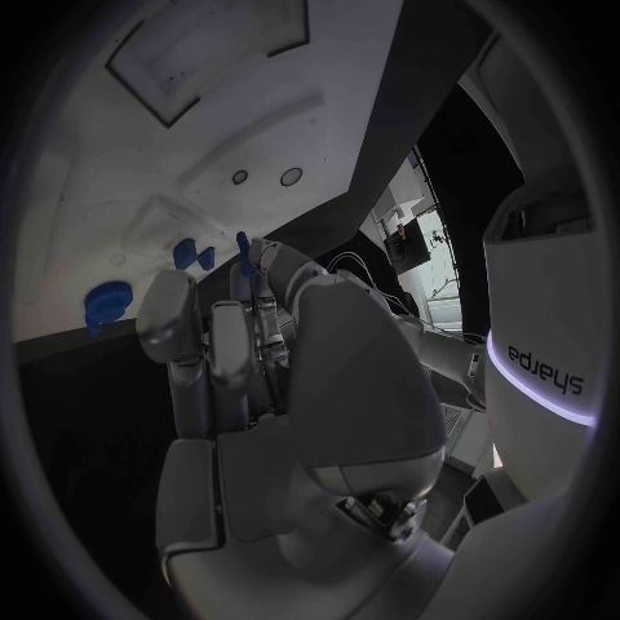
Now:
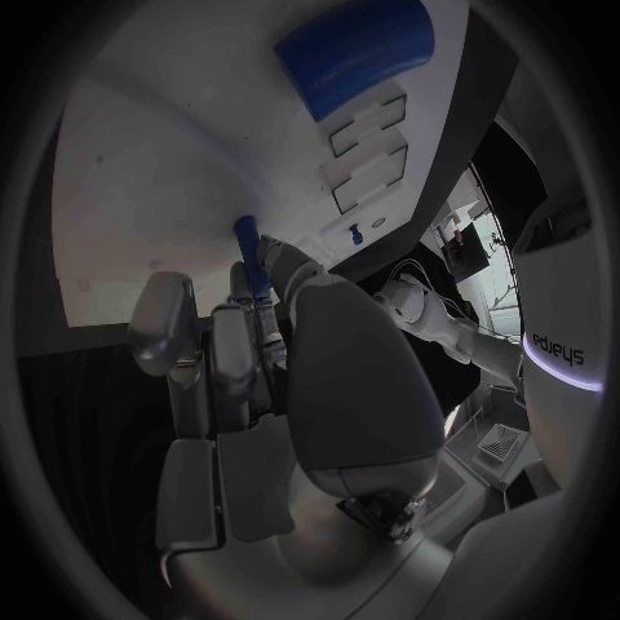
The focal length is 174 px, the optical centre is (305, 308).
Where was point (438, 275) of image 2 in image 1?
[381, 271]
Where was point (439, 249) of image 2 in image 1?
[381, 242]
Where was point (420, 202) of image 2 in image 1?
[360, 163]
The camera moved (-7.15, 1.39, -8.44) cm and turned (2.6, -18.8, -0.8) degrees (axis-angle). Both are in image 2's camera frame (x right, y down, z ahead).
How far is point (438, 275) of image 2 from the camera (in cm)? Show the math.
Match in image 1: (381, 271)
Lens distortion: too large to triangulate
Estimated depth ≈ 128.9 cm
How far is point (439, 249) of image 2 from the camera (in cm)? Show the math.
Match in image 1: (381, 242)
Lens distortion: too large to triangulate
Estimated depth ≈ 135.9 cm
